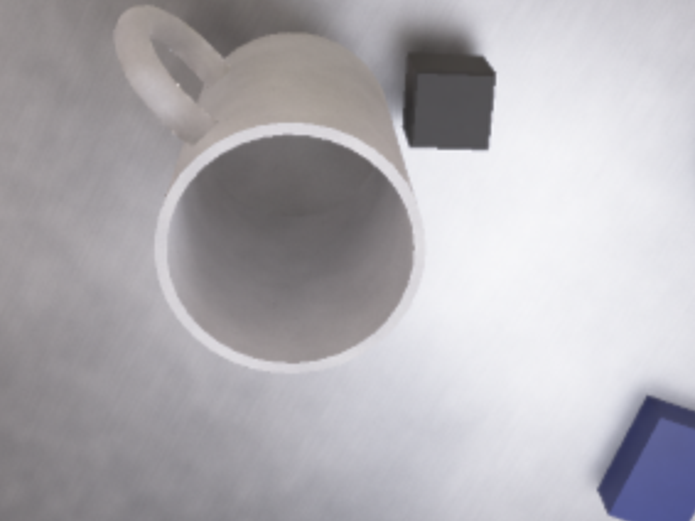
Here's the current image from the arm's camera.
the mug seen at 278,207 observed depth (metres): 0.387
farther of the block seen at 448,101 and the spot at 570,377: spot at 570,377
depth at the spot at 374,212 (metres): 0.352
direct distance the mug seen at 278,207–the block seen at 448,101 (metres): 0.077
Euclidean distance the spot at 374,212 to the spot at 568,278 (metres): 0.097
real distance the spot at 570,377 to the spot at 524,335 (metres): 0.027
depth at the spot at 568,278 (metres): 0.408
distance camera to the spot at 524,335 (metres): 0.417
